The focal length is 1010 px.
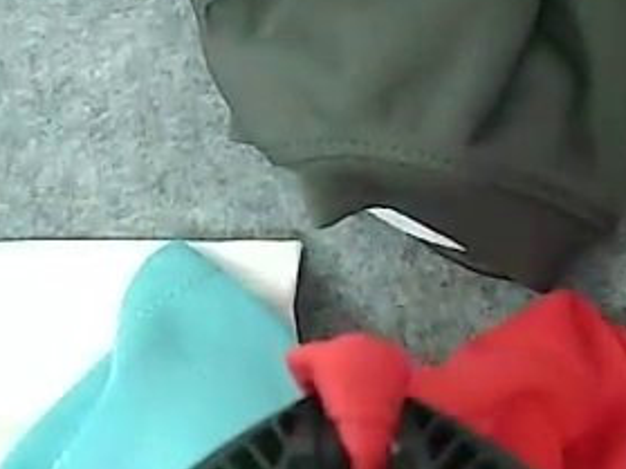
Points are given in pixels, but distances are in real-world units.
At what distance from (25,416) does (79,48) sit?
0.309 ft

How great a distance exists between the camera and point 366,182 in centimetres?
21.9

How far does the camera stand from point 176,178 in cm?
25.9

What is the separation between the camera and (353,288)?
0.807 ft

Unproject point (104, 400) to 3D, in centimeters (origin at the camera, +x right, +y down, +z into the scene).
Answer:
(-4.3, 3.5, 21.6)

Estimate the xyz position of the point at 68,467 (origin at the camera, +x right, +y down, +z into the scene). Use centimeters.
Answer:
(-4.8, 4.7, 20.8)

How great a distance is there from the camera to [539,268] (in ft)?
0.729

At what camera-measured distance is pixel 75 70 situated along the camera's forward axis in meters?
0.269

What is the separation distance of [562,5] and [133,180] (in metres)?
0.114

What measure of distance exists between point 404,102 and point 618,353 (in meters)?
0.069

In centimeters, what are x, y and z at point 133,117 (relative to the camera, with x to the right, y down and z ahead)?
(-4.5, -2.9, 26.4)

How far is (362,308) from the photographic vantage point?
0.245m

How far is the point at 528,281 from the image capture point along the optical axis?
0.224m

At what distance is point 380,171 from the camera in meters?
0.215

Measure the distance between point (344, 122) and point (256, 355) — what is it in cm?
5.3

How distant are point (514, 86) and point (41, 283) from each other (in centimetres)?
12.4

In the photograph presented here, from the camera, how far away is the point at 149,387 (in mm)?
214
